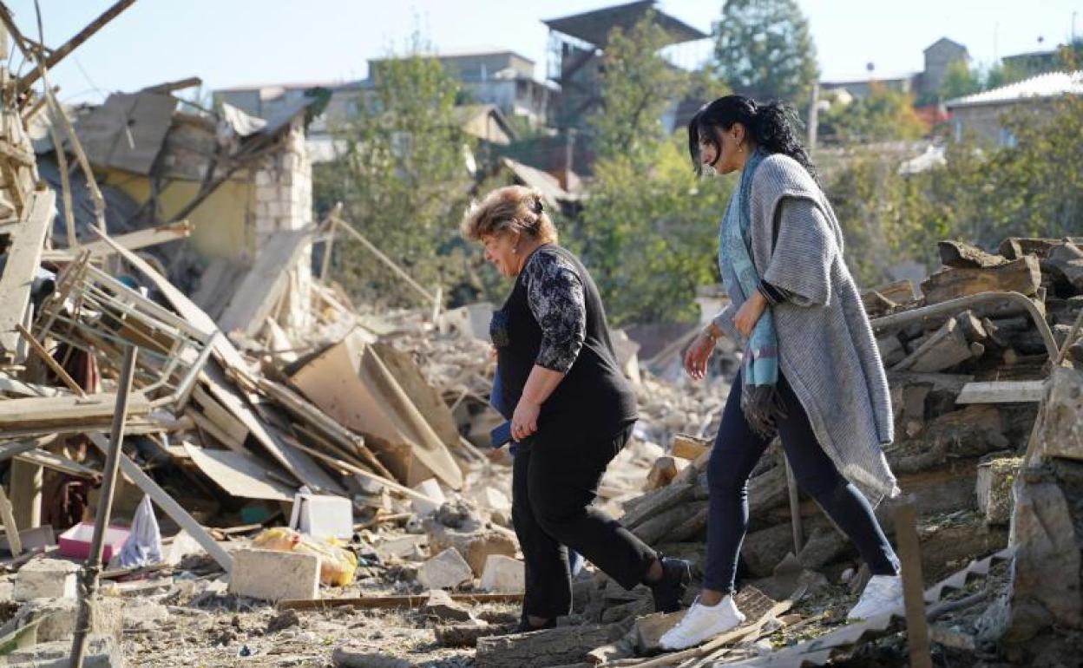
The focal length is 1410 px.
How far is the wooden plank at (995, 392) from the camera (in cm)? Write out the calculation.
Opposite edges: (958, 393), (1045, 390)
Real size ≈ 33.5 cm
Size in the image = √((1045 − 958)² + (393 − 390)²) = 87 px
Depth = focal length × real size ÷ size in the image = 1410 × 33.5 ÷ 87 = 542.9 cm
